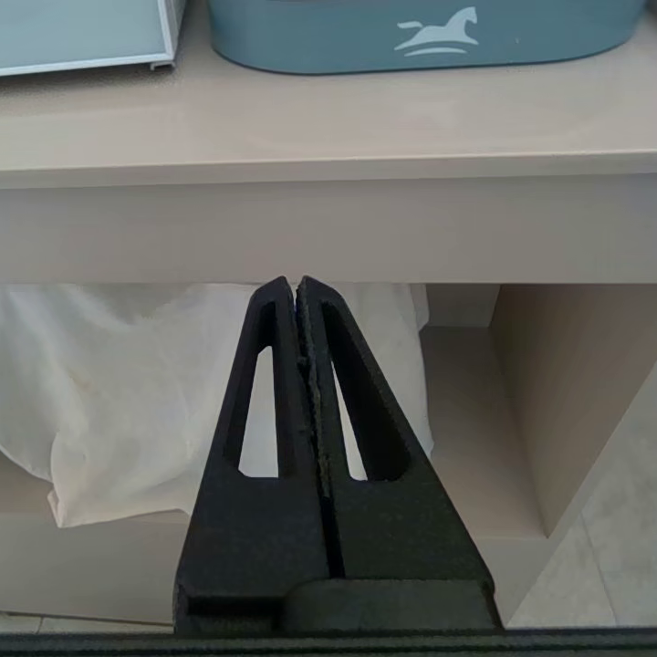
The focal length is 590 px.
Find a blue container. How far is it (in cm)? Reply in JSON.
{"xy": [277, 35], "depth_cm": 42.0}
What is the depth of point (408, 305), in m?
0.626
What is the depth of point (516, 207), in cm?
36.2
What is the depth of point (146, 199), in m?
0.381
